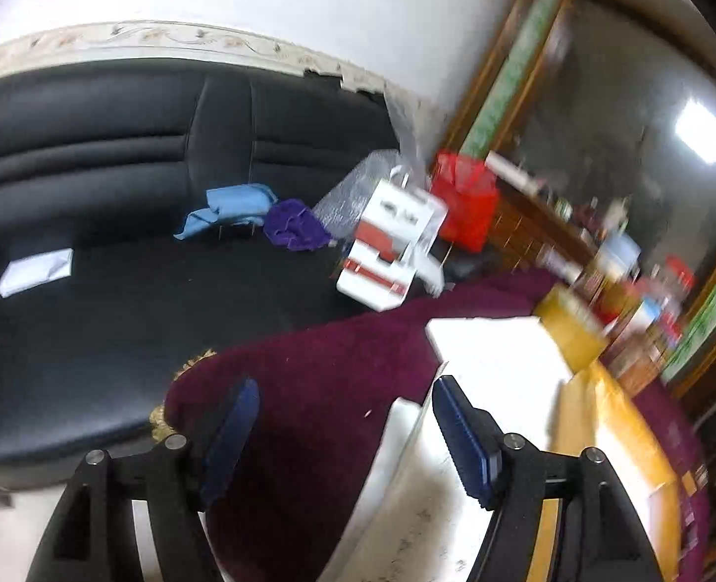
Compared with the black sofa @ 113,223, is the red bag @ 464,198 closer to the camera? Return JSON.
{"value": false}
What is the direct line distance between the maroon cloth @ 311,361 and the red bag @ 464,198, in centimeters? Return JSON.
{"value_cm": 97.5}
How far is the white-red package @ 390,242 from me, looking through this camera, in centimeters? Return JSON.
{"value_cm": 76.2}
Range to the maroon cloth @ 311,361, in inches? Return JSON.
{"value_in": 6.0}
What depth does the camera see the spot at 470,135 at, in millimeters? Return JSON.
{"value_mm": 1416}
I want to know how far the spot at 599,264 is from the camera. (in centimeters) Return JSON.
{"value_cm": 39.4}
